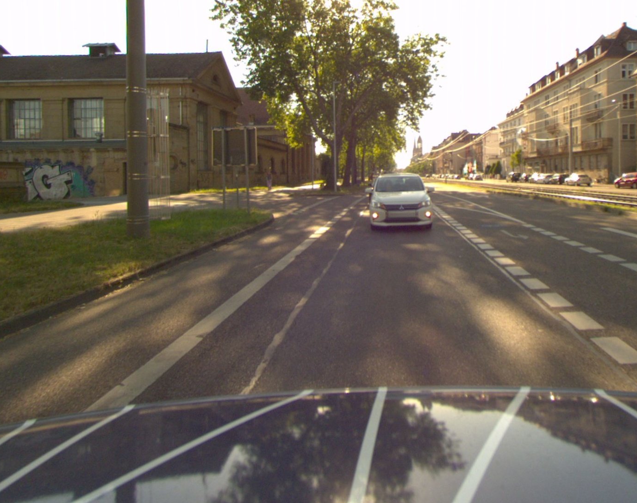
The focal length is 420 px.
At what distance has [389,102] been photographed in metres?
39.2

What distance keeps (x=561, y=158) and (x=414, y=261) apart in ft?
209

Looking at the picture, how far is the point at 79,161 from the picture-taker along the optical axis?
27.6 m

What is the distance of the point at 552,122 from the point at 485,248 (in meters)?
65.9

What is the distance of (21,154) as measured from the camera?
28212 millimetres

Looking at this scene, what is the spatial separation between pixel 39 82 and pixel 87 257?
29592mm

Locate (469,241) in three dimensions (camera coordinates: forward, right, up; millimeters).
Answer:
(9419, 3526, 222)

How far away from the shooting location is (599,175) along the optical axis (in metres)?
47.6

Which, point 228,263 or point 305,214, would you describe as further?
point 305,214

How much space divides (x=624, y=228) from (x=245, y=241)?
974cm

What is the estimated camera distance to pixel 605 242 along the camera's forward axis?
825 centimetres

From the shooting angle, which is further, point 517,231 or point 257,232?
point 257,232

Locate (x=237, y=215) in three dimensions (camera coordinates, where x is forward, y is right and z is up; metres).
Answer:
(14.38, -2.49, 1.24)

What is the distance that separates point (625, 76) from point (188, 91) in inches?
2116

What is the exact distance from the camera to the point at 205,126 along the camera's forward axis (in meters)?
34.0

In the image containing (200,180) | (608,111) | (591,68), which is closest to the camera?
(200,180)

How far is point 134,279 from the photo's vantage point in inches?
280

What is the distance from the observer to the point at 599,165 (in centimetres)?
4749

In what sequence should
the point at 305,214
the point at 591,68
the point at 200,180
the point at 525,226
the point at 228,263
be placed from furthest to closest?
1. the point at 591,68
2. the point at 200,180
3. the point at 305,214
4. the point at 525,226
5. the point at 228,263

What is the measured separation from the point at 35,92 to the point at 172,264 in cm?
3137

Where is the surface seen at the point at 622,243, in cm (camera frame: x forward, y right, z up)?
(812, 644, 11)

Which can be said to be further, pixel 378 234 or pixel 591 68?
pixel 591 68

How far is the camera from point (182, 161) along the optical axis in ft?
98.0
